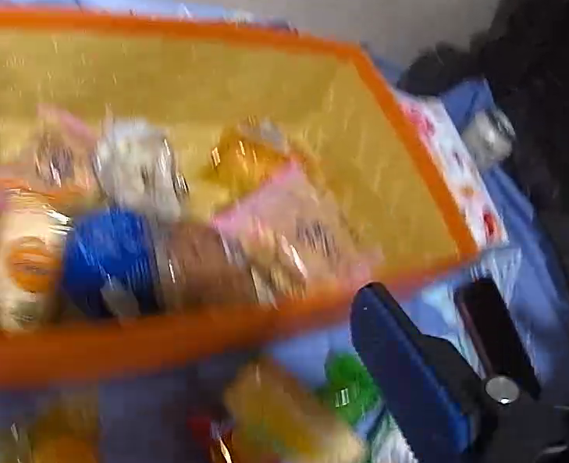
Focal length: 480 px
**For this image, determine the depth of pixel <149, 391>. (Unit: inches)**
approx. 11.5 in

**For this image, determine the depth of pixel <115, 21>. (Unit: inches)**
approx. 11.4 in

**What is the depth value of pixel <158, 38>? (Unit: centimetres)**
approx. 31.9 cm

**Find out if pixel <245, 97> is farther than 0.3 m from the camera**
yes

